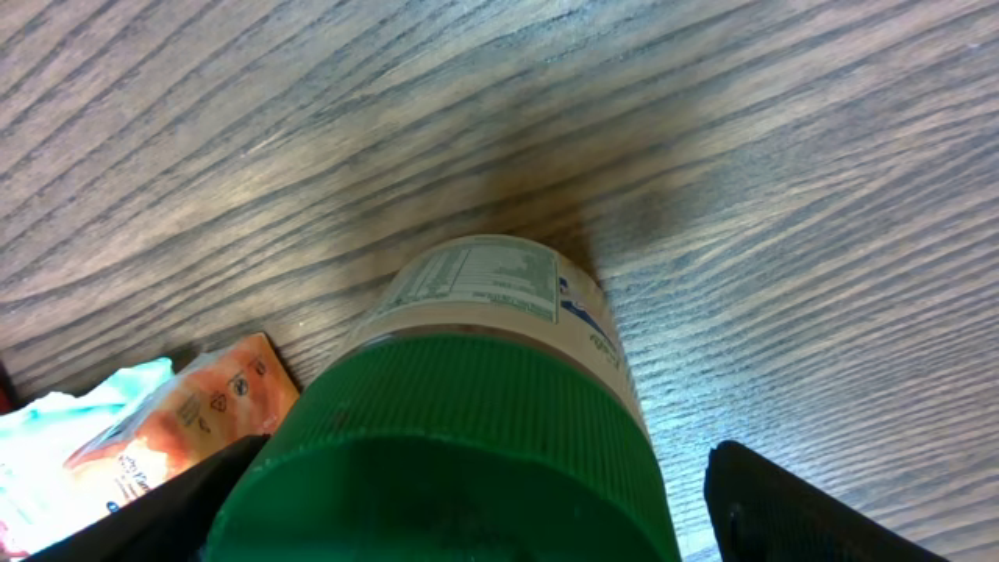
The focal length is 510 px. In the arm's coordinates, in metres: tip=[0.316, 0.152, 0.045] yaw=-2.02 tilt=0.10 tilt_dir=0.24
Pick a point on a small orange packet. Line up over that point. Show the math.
Small orange packet: at (227, 398)
Where the gripper would land: (507, 338)
Gap right in the picture ≈ -0.071 m
Gap up in the picture ≈ -0.009 m
Picture right, in the arm's axes = (cos(yaw), sin(yaw)) = (cos(-2.02), sin(-2.02)) = (-0.434, -0.901)
Picture up, in the arm's axes = (-sin(yaw), cos(yaw)) = (0.901, -0.434)
Move = gap right · picture right + gap up · picture up = -0.071 · (-0.434, -0.901) + (-0.009) · (0.901, -0.434) = (0.023, 0.068) m
Goal = tip + move = (0.316, 0.152) + (0.023, 0.068) = (0.339, 0.220) m
Length of the move = √(0.023² + 0.068²) = 0.072 m
Lined up before moving (within 0.02 m)? 0.072 ≥ 0.02, so no
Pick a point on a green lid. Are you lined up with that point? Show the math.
Green lid: at (456, 451)
Where the gripper would land: (507, 338)
Gap right in the picture ≈ -0.003 m
Gap up in the picture ≈ 0.025 m (as if seen from straight overhead; perspective puts the point's pixel below the landing spot)
Picture right, in the arm's axes = (cos(yaw), sin(yaw)) = (cos(-2.02), sin(-2.02)) = (-0.434, -0.901)
Picture up, in the arm's axes = (-sin(yaw), cos(yaw)) = (0.901, -0.434)
Move = gap right · picture right + gap up · picture up = -0.003 · (-0.434, -0.901) + 0.025 · (0.901, -0.434) = (0.024, -0.008) m
Goal = tip + move = (0.316, 0.152) + (0.024, -0.008) = (0.340, 0.144) m
Length of the move = √(0.024² + (-0.008)²) = 0.025 m
Lined up (within 0.02 m)? 0.025 ≥ 0.02, so no
